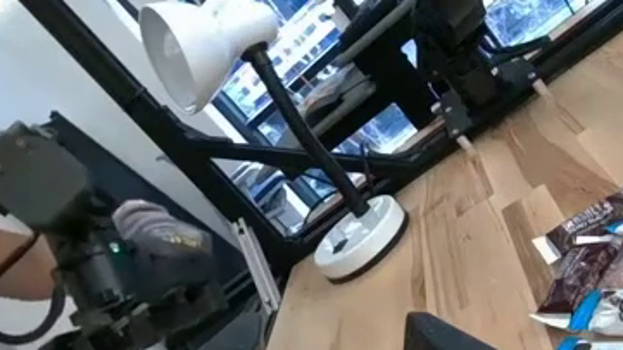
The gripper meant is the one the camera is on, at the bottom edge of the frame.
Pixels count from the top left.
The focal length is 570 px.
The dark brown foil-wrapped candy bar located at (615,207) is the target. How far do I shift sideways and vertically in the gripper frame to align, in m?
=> right by 0.209 metres; down by 0.056 metres
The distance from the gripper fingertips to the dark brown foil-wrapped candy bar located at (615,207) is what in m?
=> 0.345 metres
